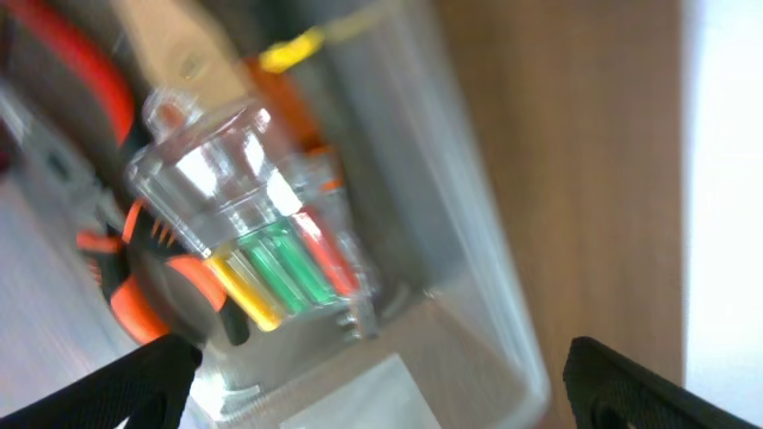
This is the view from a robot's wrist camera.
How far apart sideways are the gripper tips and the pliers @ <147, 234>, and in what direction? Left 11.4 centimetres.
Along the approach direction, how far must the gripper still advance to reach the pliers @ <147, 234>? About 9.5 centimetres.
